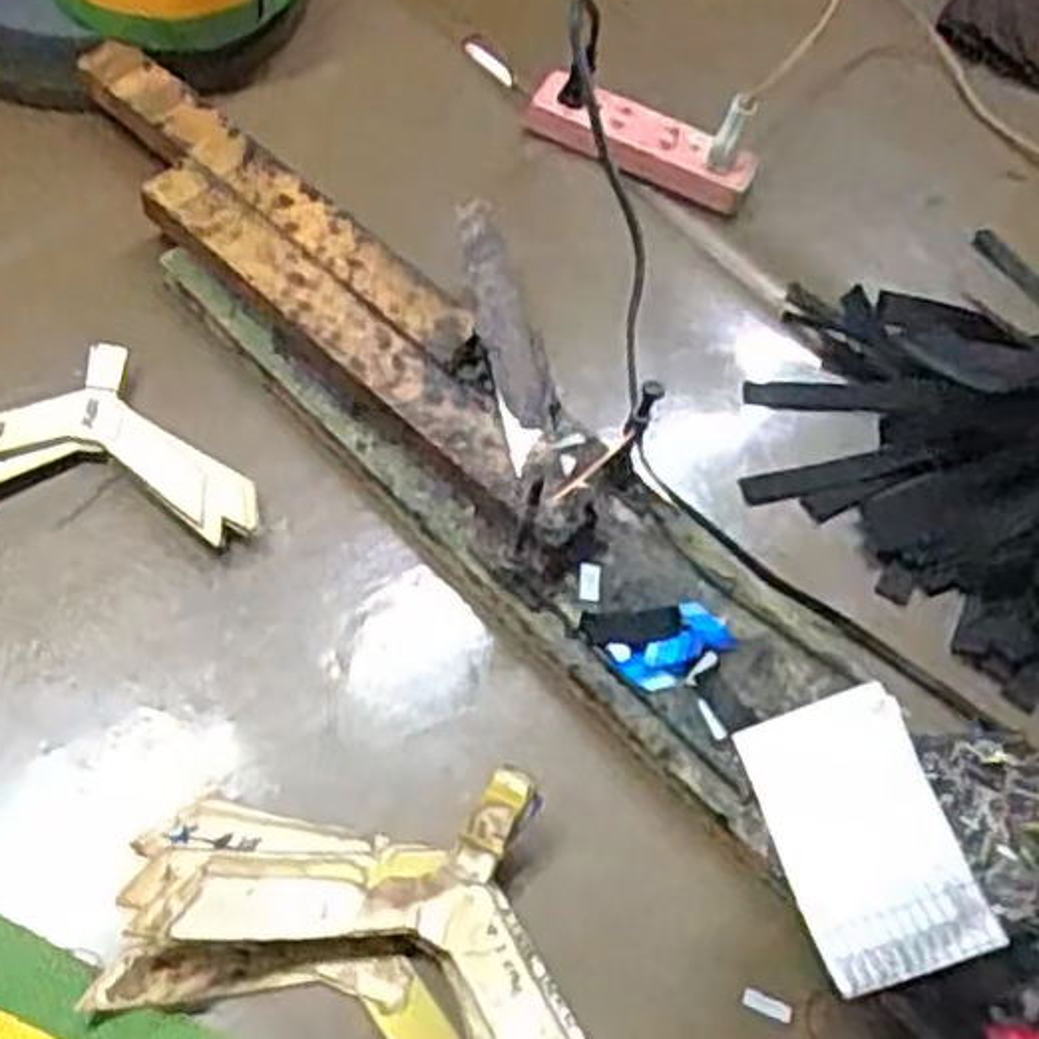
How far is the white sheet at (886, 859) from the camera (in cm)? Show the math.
Edge pixels: (804, 705), (924, 977)
Actual size ≈ 11.1 cm
Size in pixels = √((924 - 804)² + (977 - 705)²) = 297 px
Focal length ≈ 1220 px
Distance from the camera = focal length × actual size / size in pixels = 1220 × 11.1 / 297 = 45.6 cm
